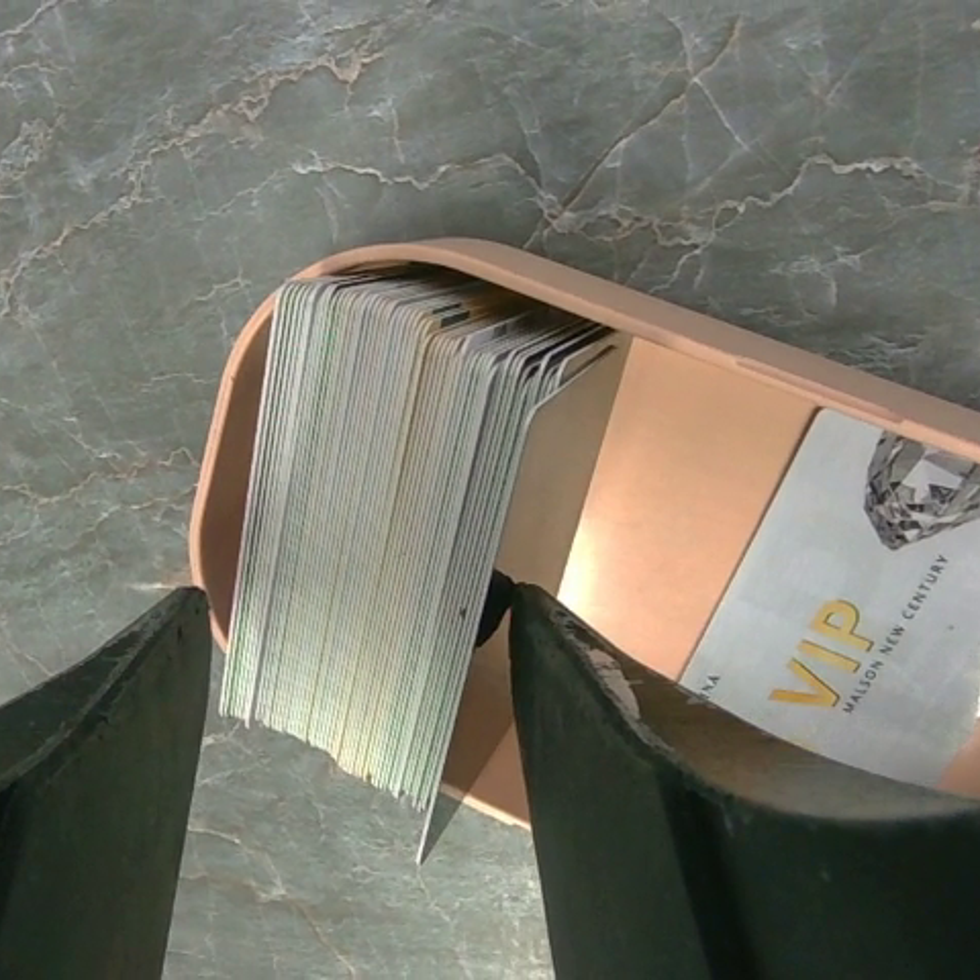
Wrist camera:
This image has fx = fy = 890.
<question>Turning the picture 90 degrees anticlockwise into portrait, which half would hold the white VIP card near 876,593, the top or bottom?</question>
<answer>top</answer>
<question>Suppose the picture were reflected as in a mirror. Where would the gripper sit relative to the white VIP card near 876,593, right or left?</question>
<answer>right</answer>
